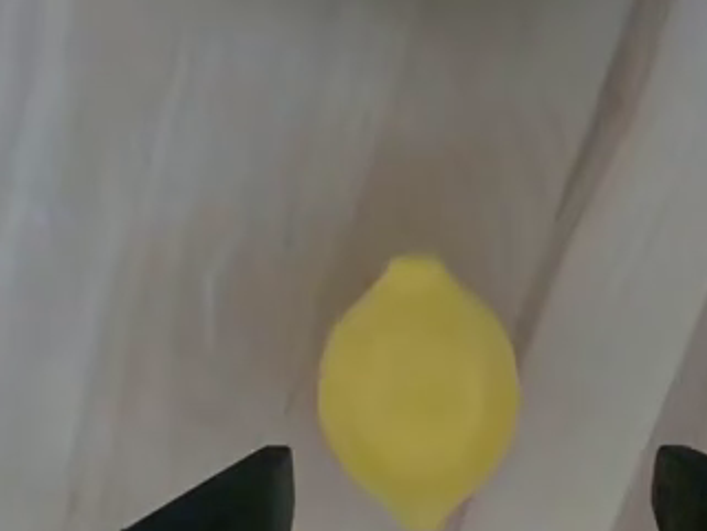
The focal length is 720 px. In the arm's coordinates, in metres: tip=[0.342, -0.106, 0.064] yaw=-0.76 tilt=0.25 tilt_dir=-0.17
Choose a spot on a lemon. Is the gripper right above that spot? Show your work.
Lemon: at (417, 393)
Spot straight below the gripper: (436, 426)
Offset right in the picture: about -0.003 m
Offset up in the picture: about 0.006 m
Picture right, in the arm's axes = (cos(yaw), sin(yaw)) = (cos(-0.76), sin(-0.76)) = (0.725, -0.689)
Picture up, in the arm's axes = (-sin(yaw), cos(yaw)) = (0.689, 0.725)
Move = offset right * picture right + offset up * picture up = -0.003 * (0.725, -0.689) + 0.006 * (0.689, 0.725) = (0.002, 0.006) m
New position = tip + move = (0.342, -0.106) + (0.002, 0.006) = (0.344, -0.100) m
Distance to move = sqrt(0.002^2 + 0.006^2) = 0.006 m
Lined up (within 0.02 m)? 0.006 < 0.02, so yes
